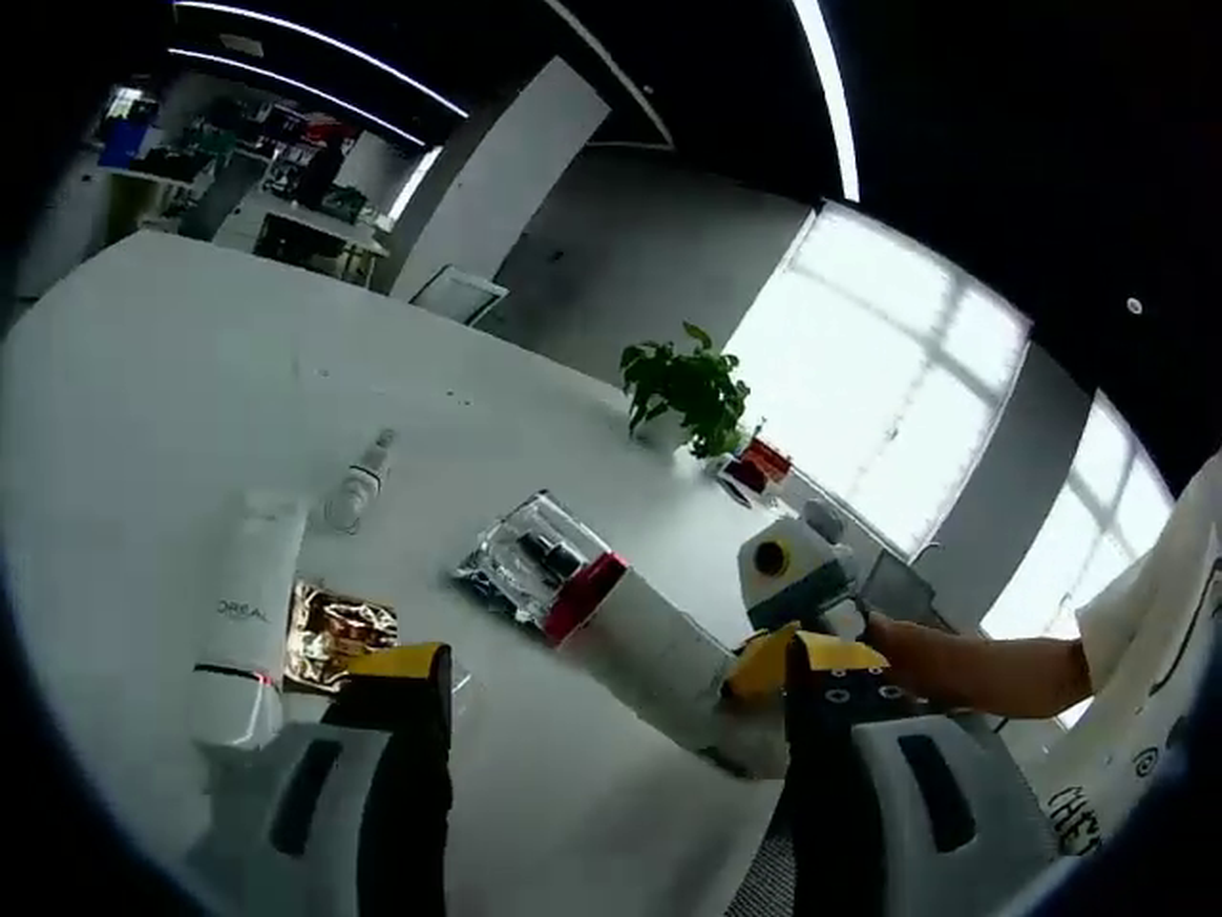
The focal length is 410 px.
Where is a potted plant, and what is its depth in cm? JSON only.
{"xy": [688, 388], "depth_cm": 97.5}
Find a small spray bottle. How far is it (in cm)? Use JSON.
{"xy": [356, 482], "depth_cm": 23.7}
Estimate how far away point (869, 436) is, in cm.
209.1
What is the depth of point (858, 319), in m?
2.137
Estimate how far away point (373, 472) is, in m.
0.255
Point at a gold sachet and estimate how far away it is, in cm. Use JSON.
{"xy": [337, 631], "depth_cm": 15.7}
